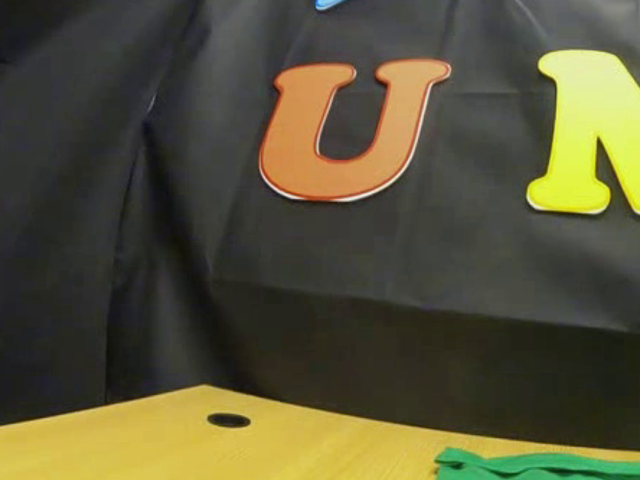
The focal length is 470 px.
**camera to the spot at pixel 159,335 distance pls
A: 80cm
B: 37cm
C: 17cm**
A

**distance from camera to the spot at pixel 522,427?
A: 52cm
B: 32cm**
A

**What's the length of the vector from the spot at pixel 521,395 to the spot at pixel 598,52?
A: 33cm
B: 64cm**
B

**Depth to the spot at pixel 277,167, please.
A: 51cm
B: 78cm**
B

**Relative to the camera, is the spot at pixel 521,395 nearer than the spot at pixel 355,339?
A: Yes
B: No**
A

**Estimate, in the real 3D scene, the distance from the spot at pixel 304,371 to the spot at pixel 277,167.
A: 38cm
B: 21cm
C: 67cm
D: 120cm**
A

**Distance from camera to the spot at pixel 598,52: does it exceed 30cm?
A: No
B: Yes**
B

